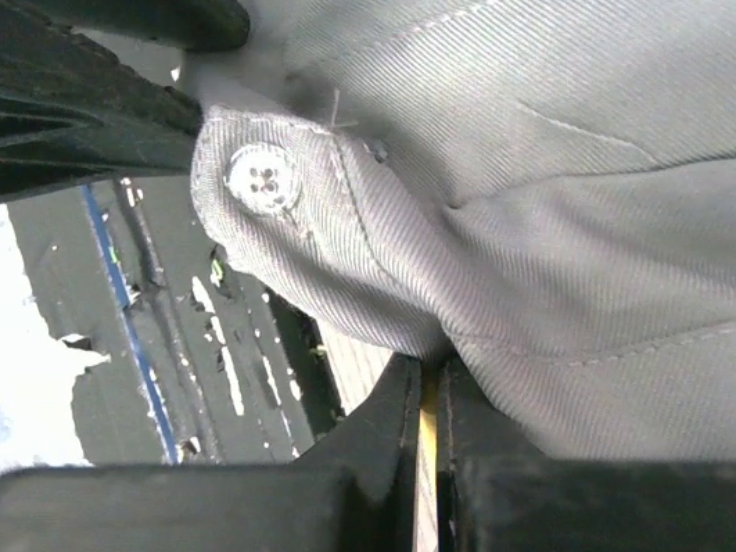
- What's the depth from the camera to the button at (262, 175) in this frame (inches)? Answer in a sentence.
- I'd estimate 4.9 inches.
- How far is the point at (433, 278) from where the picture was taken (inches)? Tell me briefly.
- About 4.1 inches.
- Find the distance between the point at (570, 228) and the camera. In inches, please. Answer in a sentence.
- The point at (570, 228) sits about 4.2 inches away.
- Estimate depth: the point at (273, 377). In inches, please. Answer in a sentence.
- I'd say 8.1 inches.
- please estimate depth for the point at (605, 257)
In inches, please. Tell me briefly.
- Maybe 4.2 inches.
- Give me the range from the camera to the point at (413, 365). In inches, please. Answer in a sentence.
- It's roughly 4.9 inches from the lens.
